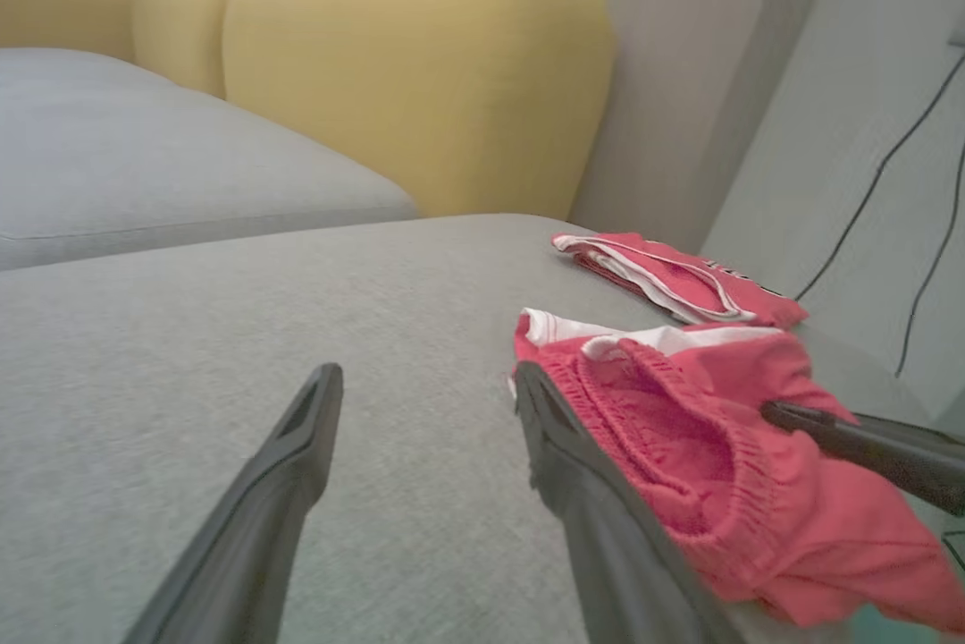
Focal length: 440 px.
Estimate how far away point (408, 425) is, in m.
0.192
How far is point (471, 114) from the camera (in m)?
0.659
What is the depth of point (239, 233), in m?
0.511
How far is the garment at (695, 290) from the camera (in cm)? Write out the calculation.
Real span: about 21.8 cm
Opposite edges: (552, 238), (793, 326)
Span in the image = sqrt((793 - 552)^2 + (326 - 238)^2) = 257 px
Distance = focal length * real span / span in the image = 440 * 21.8 / 257 = 37.3 cm
